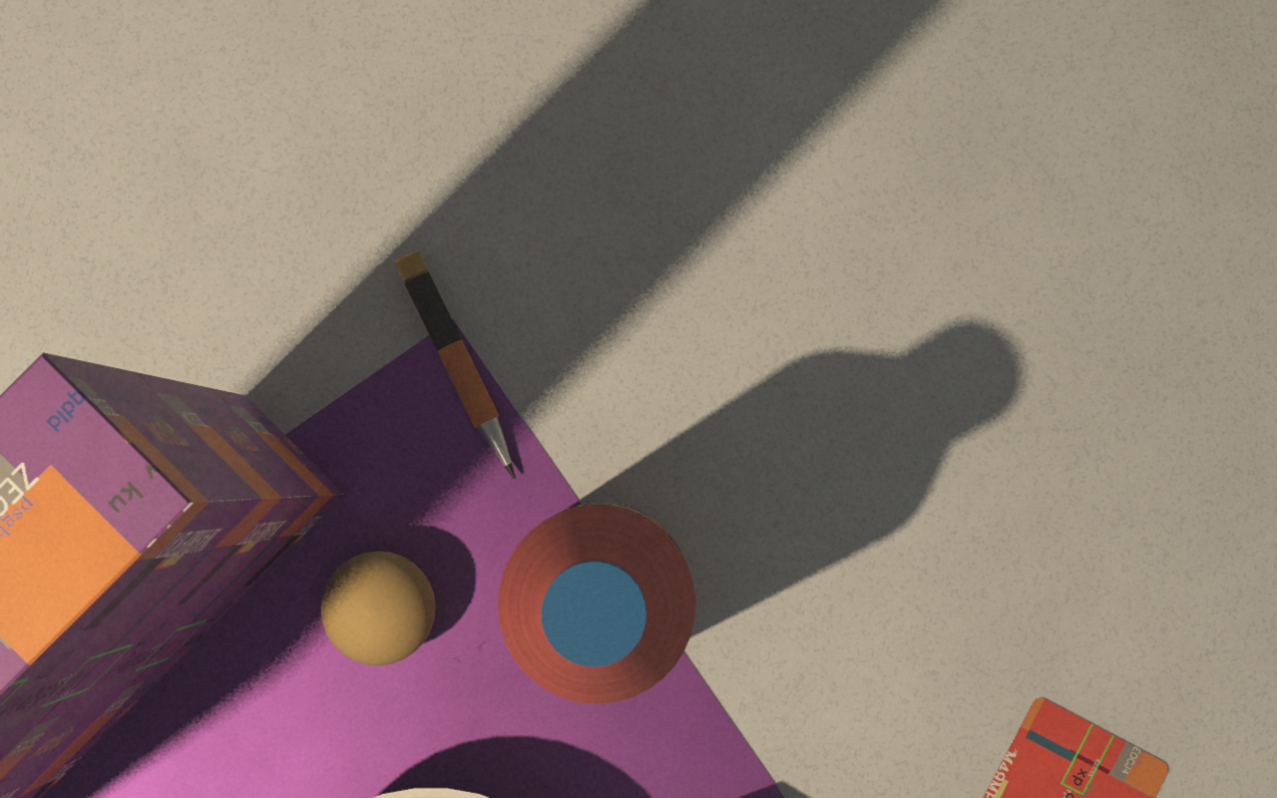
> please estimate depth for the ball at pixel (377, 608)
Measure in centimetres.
82.3 cm.
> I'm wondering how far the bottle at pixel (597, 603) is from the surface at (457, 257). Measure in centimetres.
21.7 cm.
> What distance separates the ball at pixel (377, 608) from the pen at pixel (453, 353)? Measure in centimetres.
9.7 cm.
